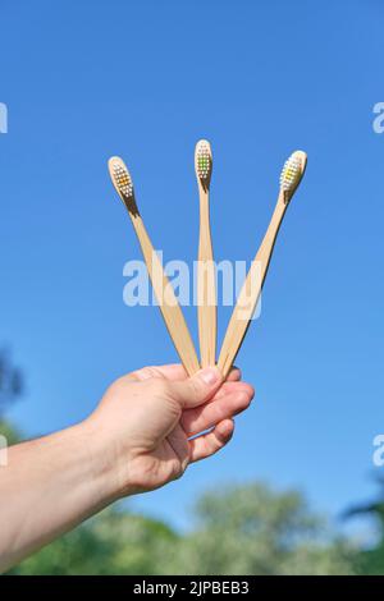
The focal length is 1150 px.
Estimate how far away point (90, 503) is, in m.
0.731
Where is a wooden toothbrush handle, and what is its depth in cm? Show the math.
Pixel: (206, 289)
Edge pixels: (202, 191), (208, 366)
Apparent size = sqrt((208 - 202)^2 + (366 - 191)^2) = 175 px
Physical size: about 12.0 cm
Depth = focal length * physical size / apparent size = 1150 * 12.0 / 175 = 78.9 cm
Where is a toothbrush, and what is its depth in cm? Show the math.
Pixel: (259, 264)
Edge pixels: (223, 374), (300, 151)
Apparent size = sqrt((300 - 223)^2 + (374 - 151)^2) = 236 px
Physical size: about 16.0 cm
Depth = focal length * physical size / apparent size = 1150 * 16.0 / 236 = 78.0 cm
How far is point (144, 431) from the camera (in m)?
0.736
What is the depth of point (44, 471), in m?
0.713
